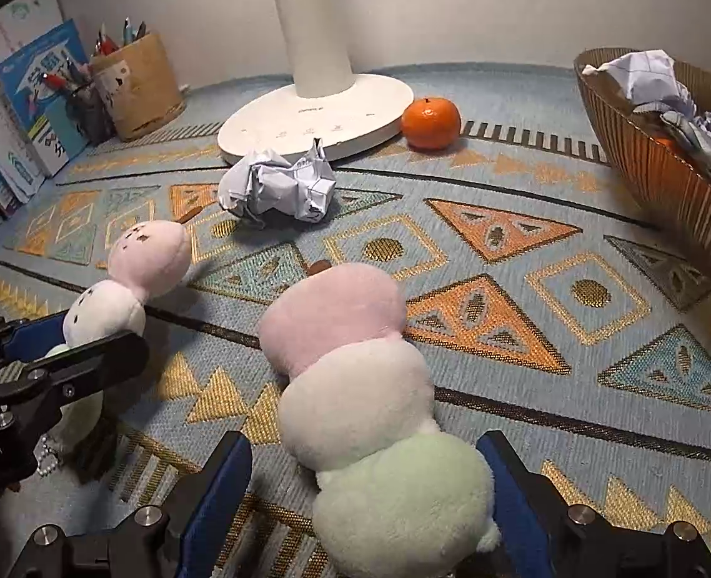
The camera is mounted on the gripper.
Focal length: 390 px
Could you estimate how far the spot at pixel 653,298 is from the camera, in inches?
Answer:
The depth is 5.6 in.
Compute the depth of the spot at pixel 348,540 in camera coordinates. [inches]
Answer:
Roughly 3.2 in from the viewpoint.
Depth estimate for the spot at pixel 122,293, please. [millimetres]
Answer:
The spot at pixel 122,293 sits about 138 mm away.
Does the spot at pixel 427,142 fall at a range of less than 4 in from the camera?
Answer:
no
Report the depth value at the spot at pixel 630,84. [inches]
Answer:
I'd estimate 5.8 in.
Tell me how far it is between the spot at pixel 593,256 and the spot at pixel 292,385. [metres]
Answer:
It's about 0.152 m.
